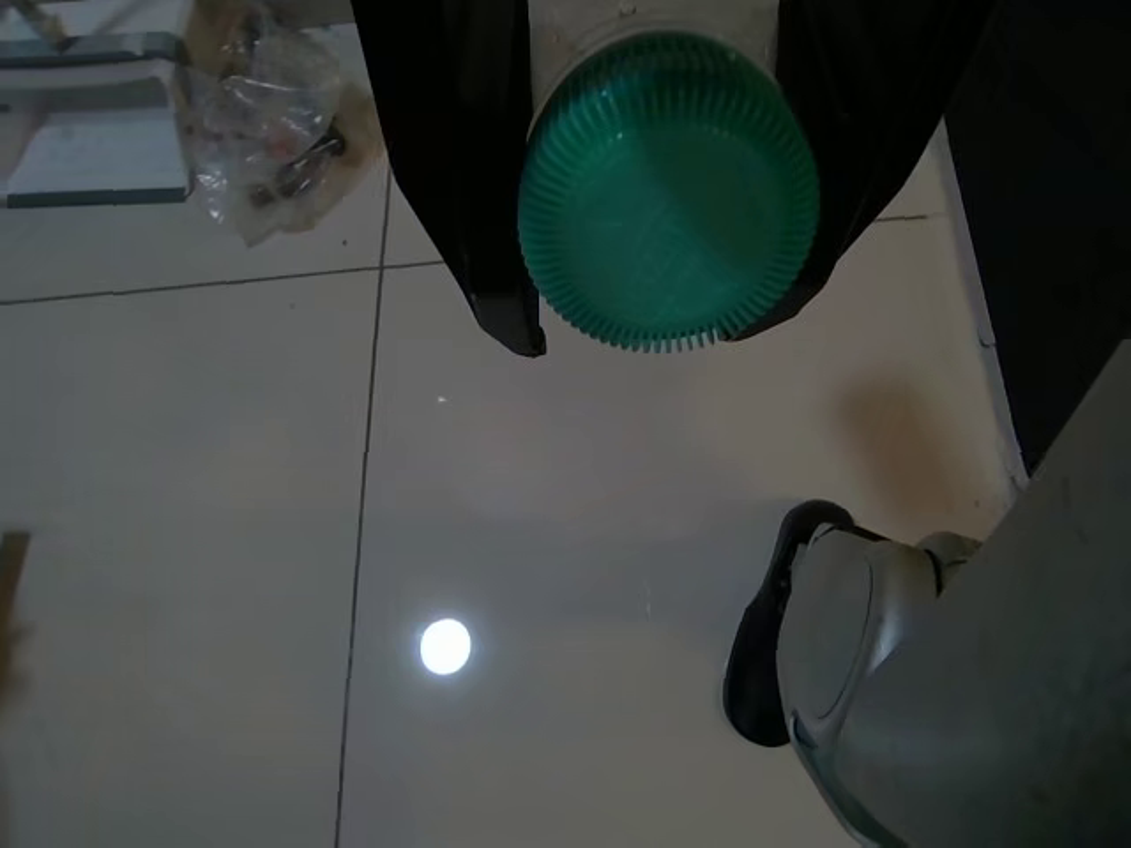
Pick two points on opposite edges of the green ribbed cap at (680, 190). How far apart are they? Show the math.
Actual size ~ 3.0 cm
Edges: (520, 190), (819, 190)
Size in pixels = 819 - 520 = 299 px
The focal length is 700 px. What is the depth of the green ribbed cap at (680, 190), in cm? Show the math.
Depth = focal length * actual size / size in pixels = 700 * 3.0 / 299 = 7.0 cm
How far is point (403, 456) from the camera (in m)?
0.570
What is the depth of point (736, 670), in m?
0.488
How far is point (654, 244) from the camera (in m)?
0.071
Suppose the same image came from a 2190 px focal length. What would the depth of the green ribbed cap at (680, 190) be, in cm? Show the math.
Depth = focal length * actual size / size in pixels = 2190 * 3.0 / 299 = 22.0 cm
